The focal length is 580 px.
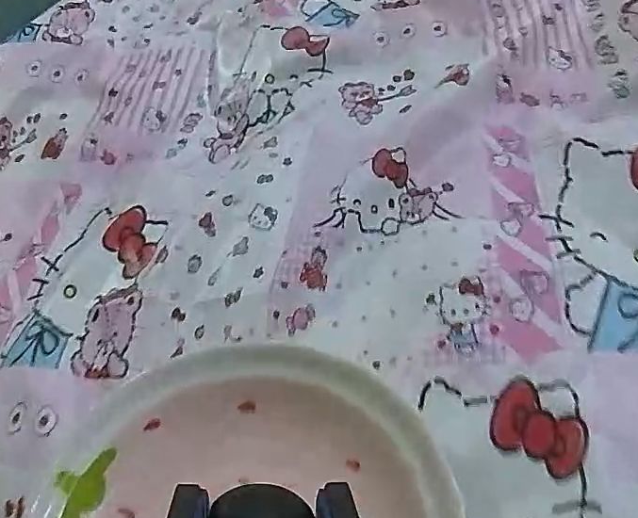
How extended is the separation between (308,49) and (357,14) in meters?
0.08

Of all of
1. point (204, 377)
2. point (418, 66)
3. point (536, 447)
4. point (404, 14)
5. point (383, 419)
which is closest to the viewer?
point (536, 447)

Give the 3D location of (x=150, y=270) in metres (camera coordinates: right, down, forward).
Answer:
(-0.099, 0.006, 0.334)

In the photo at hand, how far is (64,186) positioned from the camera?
1.379 ft

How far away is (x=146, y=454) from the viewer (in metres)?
0.26

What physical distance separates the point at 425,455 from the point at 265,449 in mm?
78

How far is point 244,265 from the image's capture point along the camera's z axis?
31.1 centimetres

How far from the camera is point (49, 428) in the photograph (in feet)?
0.90

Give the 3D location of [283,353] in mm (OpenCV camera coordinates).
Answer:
(-16, 42, 258)

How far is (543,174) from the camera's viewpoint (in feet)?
0.99

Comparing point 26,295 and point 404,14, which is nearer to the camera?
point 26,295

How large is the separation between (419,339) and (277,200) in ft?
0.40

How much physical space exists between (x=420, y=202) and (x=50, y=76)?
0.36m

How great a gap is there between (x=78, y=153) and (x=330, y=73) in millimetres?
207

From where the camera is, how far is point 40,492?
9.43 inches

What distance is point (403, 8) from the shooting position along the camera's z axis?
0.43 metres

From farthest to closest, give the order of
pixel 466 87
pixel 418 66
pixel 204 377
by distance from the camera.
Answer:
pixel 418 66, pixel 466 87, pixel 204 377

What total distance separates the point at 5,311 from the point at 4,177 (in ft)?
0.50

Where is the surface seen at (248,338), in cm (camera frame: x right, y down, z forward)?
(-3.5, 3.9, 28.4)

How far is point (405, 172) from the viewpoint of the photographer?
12.79 inches

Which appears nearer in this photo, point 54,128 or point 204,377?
point 204,377

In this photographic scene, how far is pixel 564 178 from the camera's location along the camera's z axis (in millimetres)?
294

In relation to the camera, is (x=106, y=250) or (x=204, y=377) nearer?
(x=204, y=377)
